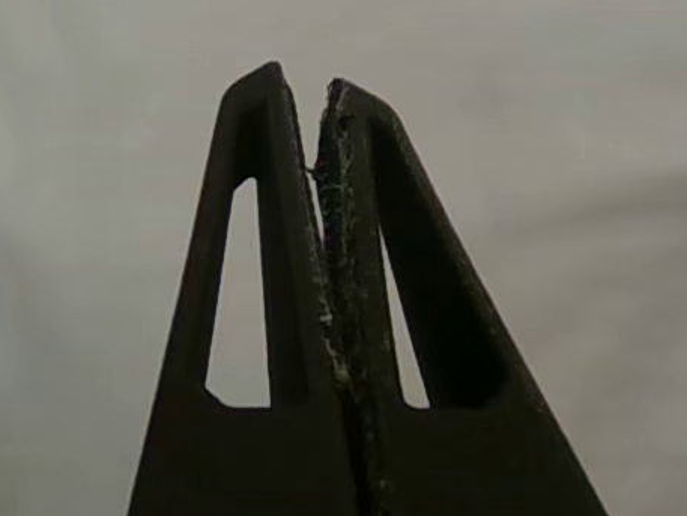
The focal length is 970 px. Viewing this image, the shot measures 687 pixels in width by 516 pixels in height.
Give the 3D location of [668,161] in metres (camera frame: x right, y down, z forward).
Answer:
(0.093, -0.029, 0.293)

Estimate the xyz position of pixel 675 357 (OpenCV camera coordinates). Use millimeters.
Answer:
(99, 29, 310)

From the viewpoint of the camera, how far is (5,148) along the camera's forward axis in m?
0.309

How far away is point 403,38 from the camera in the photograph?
0.971 feet

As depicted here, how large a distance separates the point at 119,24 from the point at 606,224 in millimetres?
162

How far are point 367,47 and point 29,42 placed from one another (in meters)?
0.111

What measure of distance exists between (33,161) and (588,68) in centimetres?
17.5

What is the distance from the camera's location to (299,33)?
298 millimetres

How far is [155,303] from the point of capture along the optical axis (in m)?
0.305

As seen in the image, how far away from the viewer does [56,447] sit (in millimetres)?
327

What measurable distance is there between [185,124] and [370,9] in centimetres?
6.7

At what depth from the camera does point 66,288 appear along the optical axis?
1.013 feet

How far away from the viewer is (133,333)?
0.307 metres

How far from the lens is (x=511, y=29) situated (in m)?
0.294

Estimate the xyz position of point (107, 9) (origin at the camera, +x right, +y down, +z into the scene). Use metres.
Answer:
(-0.076, -0.080, 0.303)

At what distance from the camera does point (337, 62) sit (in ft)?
0.976
